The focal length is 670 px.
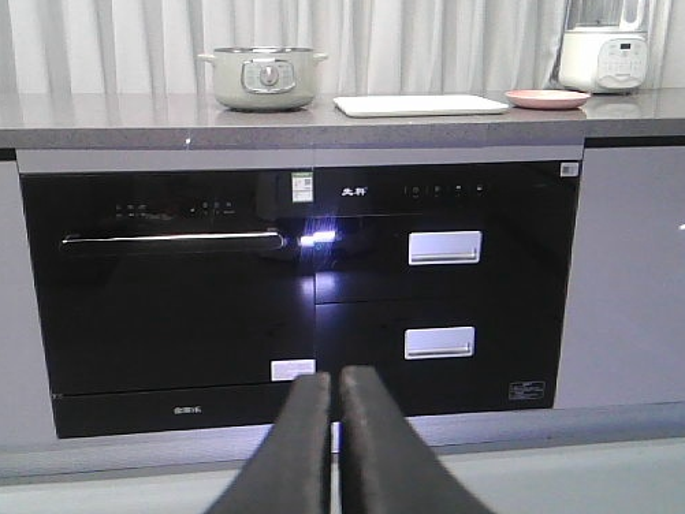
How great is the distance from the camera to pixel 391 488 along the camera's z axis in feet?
0.261

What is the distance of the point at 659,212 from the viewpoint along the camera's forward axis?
5.058 ft

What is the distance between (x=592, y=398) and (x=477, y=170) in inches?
26.34

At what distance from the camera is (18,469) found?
61.12 inches

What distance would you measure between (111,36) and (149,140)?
68.4 cm

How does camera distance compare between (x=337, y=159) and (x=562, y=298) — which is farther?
(x=562, y=298)

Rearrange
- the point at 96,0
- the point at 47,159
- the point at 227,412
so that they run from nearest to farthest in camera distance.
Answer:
the point at 47,159, the point at 227,412, the point at 96,0

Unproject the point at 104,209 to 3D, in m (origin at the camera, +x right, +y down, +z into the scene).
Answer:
(-0.484, -0.096, 1.374)

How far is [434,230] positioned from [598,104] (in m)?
0.574

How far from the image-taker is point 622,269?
158.2 centimetres

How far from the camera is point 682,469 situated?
1634 mm

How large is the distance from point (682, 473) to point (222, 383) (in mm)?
1095

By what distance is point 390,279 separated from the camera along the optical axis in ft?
4.985

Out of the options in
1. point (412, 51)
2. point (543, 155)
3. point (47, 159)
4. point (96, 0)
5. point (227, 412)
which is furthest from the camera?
point (412, 51)

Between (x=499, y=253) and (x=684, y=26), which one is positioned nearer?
(x=499, y=253)

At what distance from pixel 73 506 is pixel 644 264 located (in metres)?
1.392

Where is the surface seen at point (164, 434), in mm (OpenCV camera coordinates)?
(-411, 410, 1573)

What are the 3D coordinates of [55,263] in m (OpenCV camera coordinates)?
(-0.591, 0.013, 1.391)

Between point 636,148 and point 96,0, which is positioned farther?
point 96,0

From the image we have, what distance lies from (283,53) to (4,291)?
77.5 cm

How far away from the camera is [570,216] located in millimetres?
1525

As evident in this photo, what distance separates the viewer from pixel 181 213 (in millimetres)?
1403

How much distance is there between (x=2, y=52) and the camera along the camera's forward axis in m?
1.862
